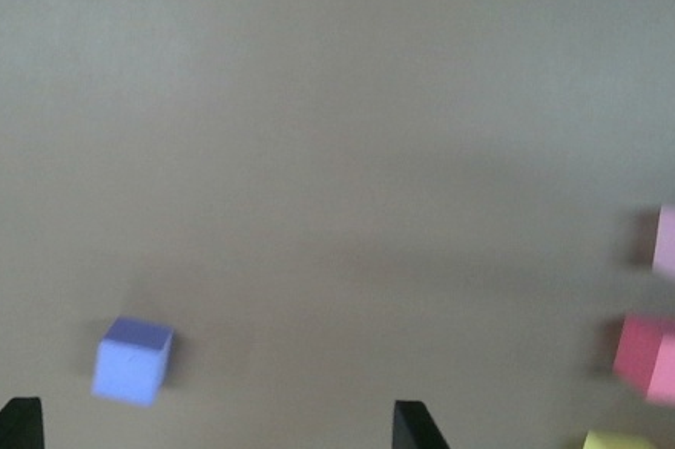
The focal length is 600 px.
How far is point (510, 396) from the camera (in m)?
0.626
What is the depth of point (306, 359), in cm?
63.2
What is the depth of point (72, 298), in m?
0.635
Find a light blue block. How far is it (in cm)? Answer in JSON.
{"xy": [132, 353], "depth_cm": 57.9}
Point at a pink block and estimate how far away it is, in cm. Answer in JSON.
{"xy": [668, 357], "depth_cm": 54.6}
